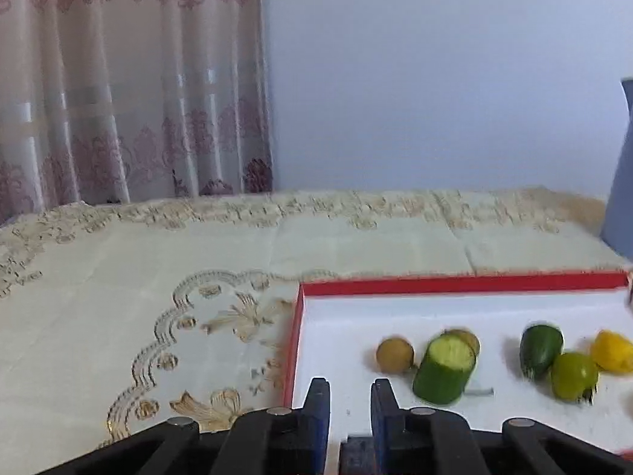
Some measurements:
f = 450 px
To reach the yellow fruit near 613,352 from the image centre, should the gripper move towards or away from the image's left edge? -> away from
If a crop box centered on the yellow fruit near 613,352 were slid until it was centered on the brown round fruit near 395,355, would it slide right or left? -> left
